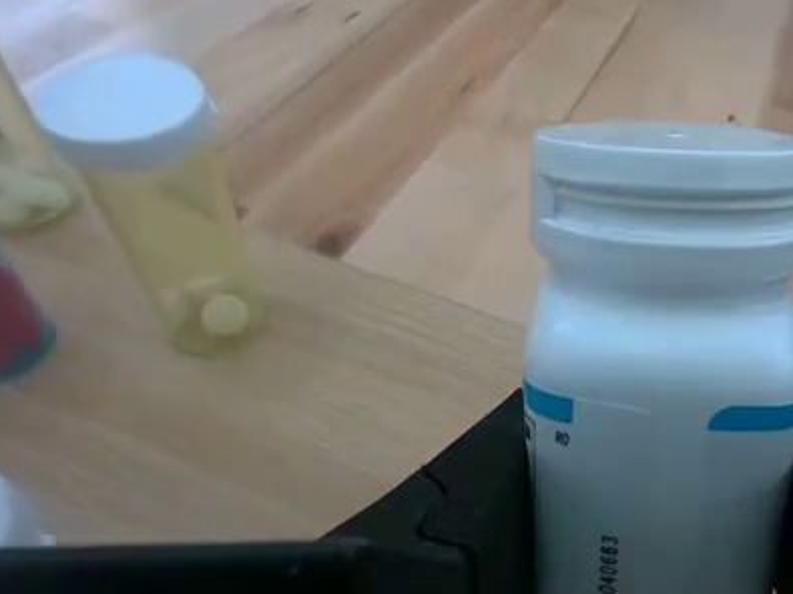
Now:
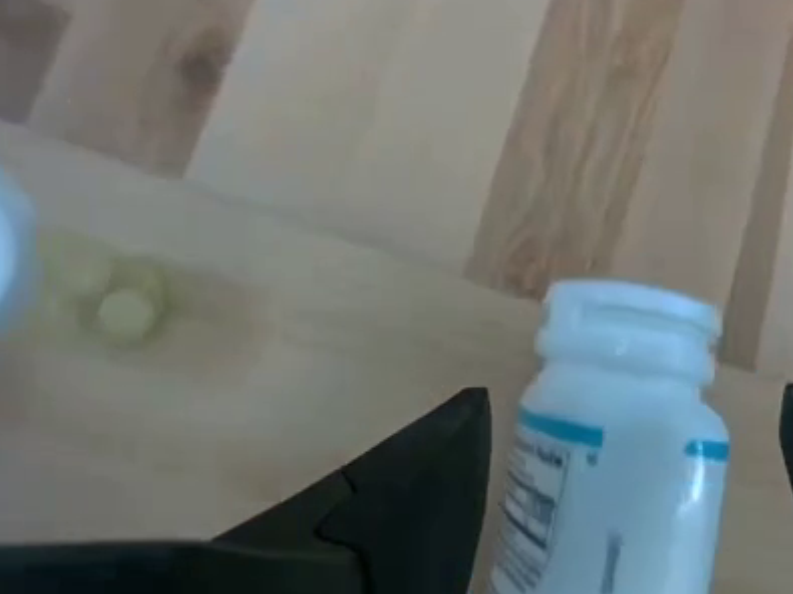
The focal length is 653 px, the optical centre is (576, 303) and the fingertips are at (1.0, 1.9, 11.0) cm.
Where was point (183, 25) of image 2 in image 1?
[328, 217]
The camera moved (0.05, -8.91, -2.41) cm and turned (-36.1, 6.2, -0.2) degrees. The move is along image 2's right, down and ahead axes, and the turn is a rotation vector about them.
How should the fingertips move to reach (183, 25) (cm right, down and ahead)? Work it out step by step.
Match in image 1: (328, 217)
Lens distortion: small
Without the rotation = (328, 217) rotated by (36.1, -6.2, 0.2) degrees = (126, -347)
Parallax in y = -347 - 25 = -372 px
Pixels from centre = -347 - 303 = -650 px
Depth = (focal length * move down - pixels from centre * move ahead) / parallax = (653 * (-8.91) - (-650) * (-2.41)) / (-372) = (-5818.23 - 1566.5) / (-372) = -7384.73 / (-372) = 19.9 cm
Right of the camera ~ -12.2 cm
Down from the camera ~ -8.6 cm
From the fingertips = (right, down, depth) - fingertips = (-12.2, -8.6, 19.9) - (1.0, 1.9, 11.0) = (-13.2, -10.5, 8.9) cm
Between the fingers? no
